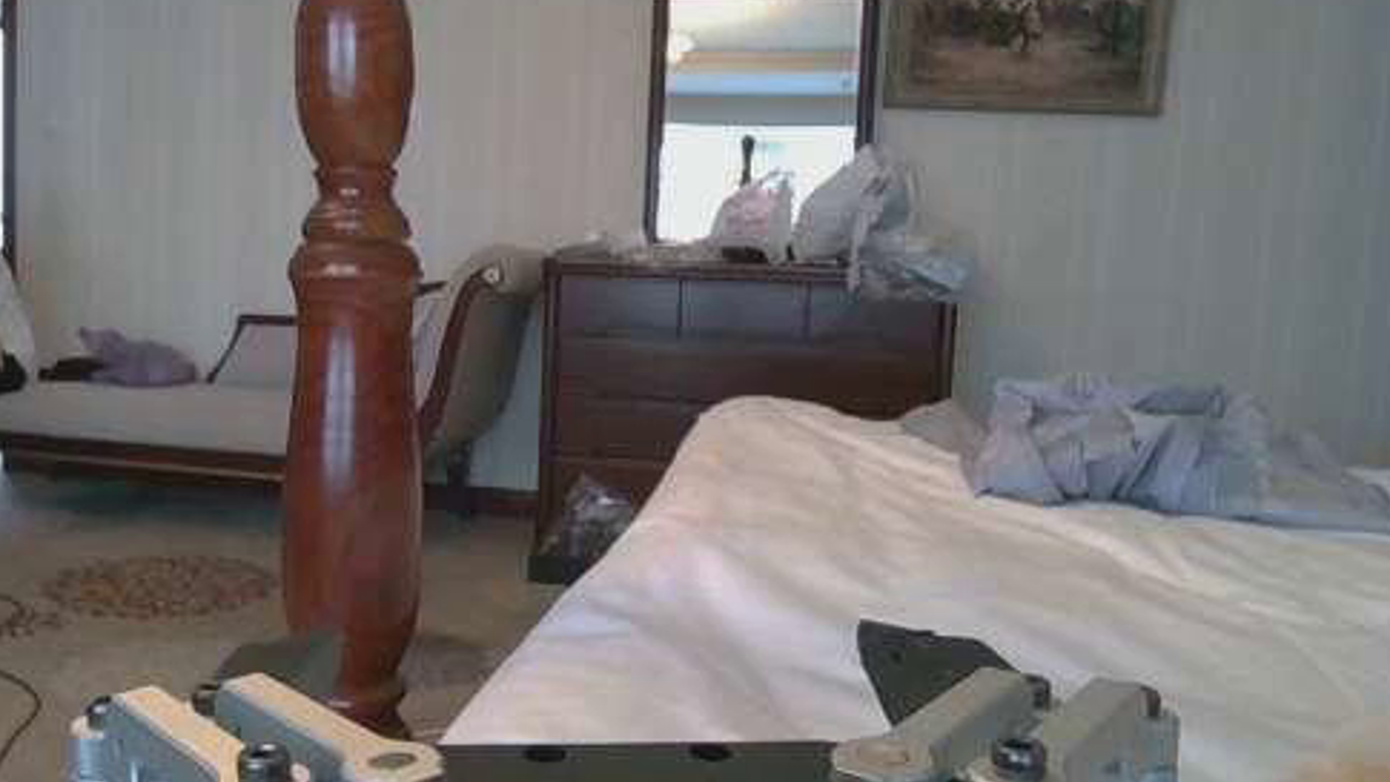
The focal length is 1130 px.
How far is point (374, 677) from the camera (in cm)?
78.9
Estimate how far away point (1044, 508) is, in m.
1.070
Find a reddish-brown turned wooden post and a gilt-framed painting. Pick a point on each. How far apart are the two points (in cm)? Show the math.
Reddish-brown turned wooden post: at (351, 471), depth ≈ 76.0 cm
Gilt-framed painting: at (1027, 7), depth ≈ 342.8 cm
Offset in the image plane ≈ 200.9 cm
Depth offset = 342.8 - 76.0 = 266.8 cm
Straight-line distance = sqrt(offset in the image plane^2 + depth offset^2) = sqrt(200.9^2 + 266.8^2) = 334.0 cm
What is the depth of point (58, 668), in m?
2.242
